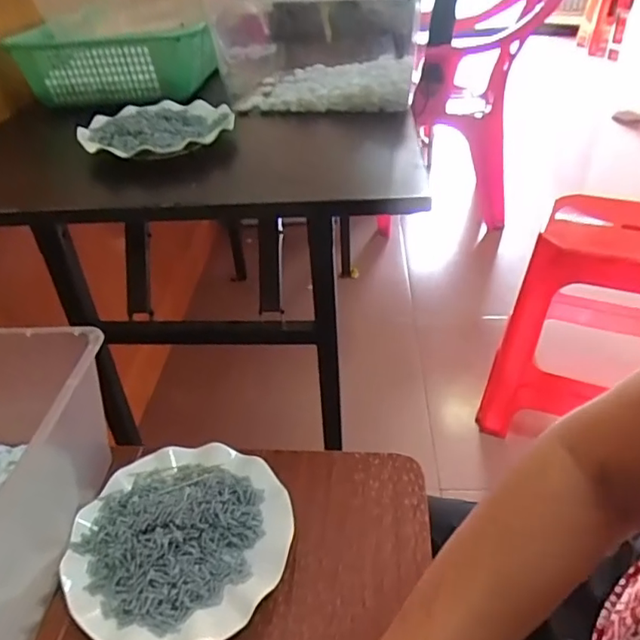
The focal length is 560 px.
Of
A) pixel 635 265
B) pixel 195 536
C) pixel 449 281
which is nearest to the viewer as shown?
pixel 195 536

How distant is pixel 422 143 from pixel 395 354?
4.363 ft

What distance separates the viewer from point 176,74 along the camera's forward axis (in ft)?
2.726

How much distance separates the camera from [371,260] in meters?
1.800

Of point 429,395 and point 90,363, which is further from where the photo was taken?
point 429,395

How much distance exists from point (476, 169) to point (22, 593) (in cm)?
195.4

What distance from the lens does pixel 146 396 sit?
1427 millimetres

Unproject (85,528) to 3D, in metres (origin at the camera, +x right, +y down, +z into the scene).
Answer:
(-0.204, 0.182, 0.486)

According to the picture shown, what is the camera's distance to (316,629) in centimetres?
42.5

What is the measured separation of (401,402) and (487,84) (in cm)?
129.1

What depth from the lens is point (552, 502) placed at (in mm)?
293

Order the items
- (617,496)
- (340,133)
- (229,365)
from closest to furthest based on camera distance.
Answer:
(617,496)
(340,133)
(229,365)

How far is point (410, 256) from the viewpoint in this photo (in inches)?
77.85

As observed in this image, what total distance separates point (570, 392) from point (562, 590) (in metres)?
0.923

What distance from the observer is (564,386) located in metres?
1.149

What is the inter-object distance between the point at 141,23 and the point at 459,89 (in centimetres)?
136.0

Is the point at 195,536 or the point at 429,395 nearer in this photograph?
the point at 195,536

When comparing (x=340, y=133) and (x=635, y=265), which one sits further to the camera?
(x=635, y=265)

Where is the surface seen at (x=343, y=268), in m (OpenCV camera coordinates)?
(0.078, -0.170, 1.834)

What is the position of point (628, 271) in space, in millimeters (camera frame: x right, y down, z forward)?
(542, -86, 981)

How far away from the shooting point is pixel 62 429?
1.839 ft

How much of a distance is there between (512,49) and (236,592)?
6.823 ft

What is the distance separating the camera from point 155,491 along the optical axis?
50.6 centimetres
